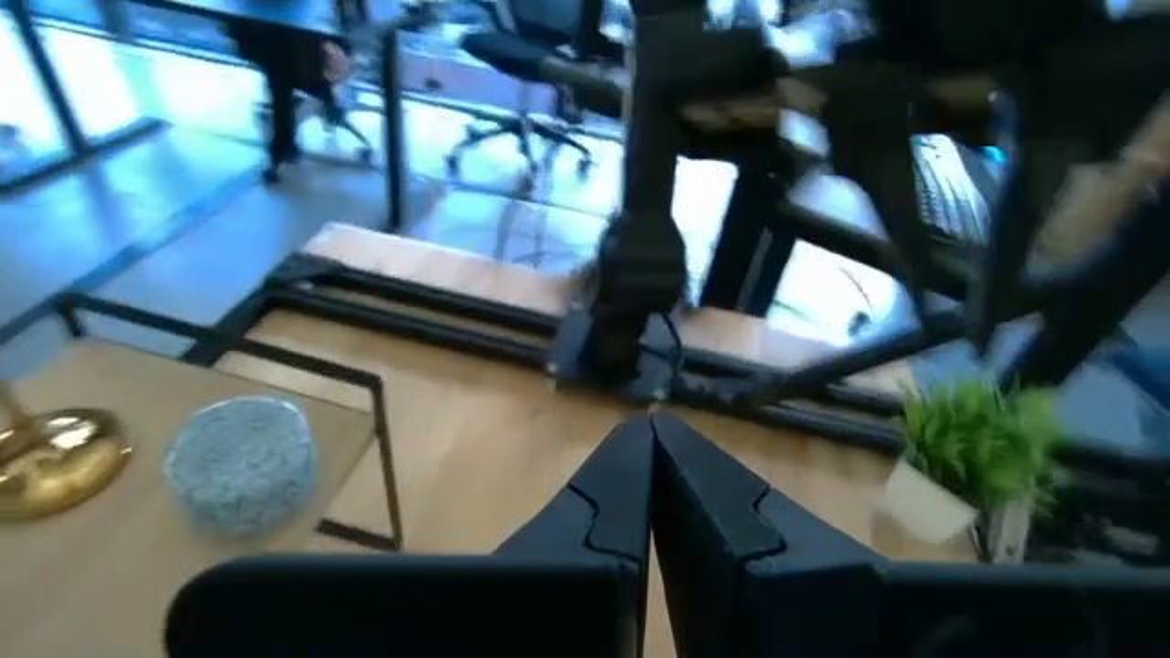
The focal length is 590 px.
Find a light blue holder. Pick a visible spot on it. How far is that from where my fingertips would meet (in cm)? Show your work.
Where the fingertips would meet: pixel (645, 438), depth ≈ 11.0 cm
Light blue holder: pixel (242, 454), depth ≈ 27.3 cm
Forward = object depth - fingertip depth = 27.3 - 11.0 = 16.3 cm
Right of the fingertips ≈ -17.2 cm
Down from the fingertips ≈ 3.6 cm
Distance = sqrt(forward^2 + right^2 + down^2) = sqrt(16.3^2 + (-17.2)^2 + 3.6^2) = 24.0 cm
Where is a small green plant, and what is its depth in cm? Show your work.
Position in the image: (984, 432)
Edge pixels: (971, 504), (988, 382)
Apparent span = sqrt((988 - 971)^2 + (504 - 382)^2) = 123 px
Actual span ≈ 9.7 cm
Depth = focal length * actual span / apparent span = 590 * 9.7 / 123 = 46.5 cm
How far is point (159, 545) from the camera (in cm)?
27.3
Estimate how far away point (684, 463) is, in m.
0.081
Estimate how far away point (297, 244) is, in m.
2.199
